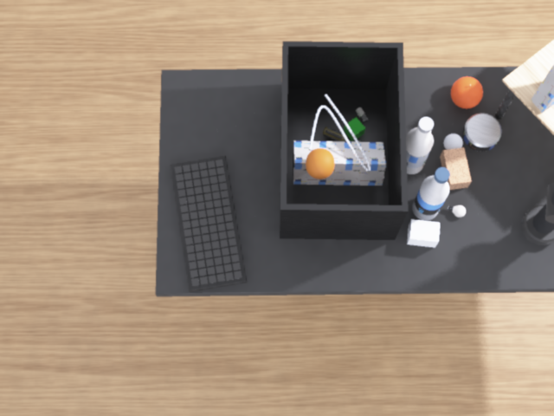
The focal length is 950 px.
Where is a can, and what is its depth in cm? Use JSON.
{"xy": [481, 132], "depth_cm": 217.9}
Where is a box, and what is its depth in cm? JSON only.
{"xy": [456, 167], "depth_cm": 214.4}
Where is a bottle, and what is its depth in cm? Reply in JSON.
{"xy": [432, 195], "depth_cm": 200.5}
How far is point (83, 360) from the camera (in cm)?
281.1
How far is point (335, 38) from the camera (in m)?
3.13
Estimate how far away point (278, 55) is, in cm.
311.2
